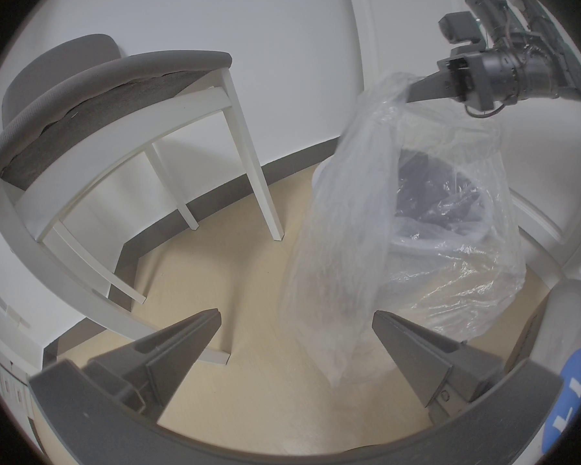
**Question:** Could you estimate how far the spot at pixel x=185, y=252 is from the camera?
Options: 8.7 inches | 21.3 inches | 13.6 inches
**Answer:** 21.3 inches

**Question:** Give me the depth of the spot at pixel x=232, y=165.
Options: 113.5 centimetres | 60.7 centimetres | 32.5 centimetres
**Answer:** 60.7 centimetres

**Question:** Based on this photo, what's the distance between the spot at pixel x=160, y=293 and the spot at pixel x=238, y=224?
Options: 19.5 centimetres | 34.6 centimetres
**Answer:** 34.6 centimetres

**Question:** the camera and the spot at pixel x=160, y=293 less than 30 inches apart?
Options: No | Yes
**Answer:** Yes

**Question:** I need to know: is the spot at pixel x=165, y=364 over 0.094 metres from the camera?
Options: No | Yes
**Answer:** No

